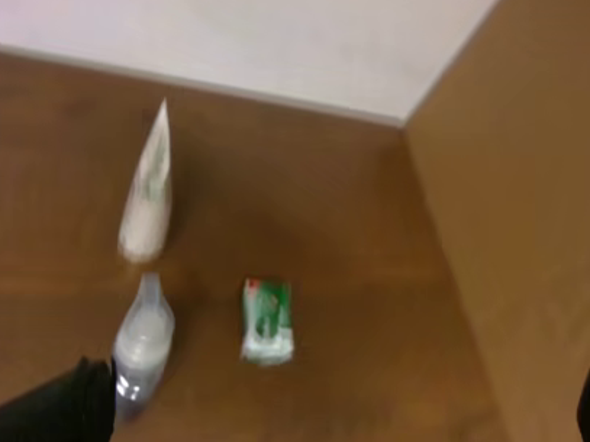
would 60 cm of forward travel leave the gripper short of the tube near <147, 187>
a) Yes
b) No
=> b
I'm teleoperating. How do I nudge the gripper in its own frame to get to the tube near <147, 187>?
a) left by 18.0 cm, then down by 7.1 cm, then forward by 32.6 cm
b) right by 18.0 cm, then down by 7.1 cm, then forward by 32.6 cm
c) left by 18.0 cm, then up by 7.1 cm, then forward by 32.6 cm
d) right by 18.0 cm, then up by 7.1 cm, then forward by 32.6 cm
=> a
